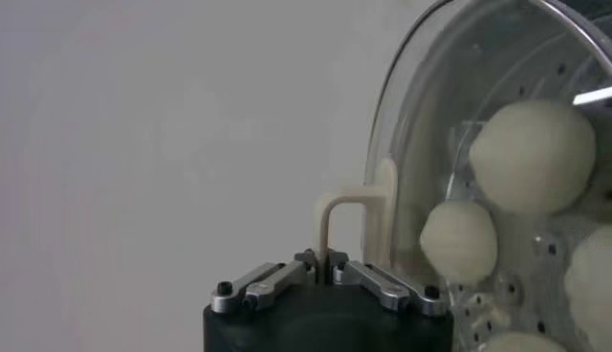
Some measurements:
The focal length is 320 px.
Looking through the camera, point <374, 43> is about 52.2 centimetres away.
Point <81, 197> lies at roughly 48.2 centimetres from the camera.
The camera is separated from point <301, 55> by 51.2 centimetres.
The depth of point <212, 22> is 50.0 centimetres.
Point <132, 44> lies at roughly 48.8 centimetres from the camera.
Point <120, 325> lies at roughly 49.1 centimetres from the camera.
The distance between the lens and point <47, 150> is 47.6 centimetres.
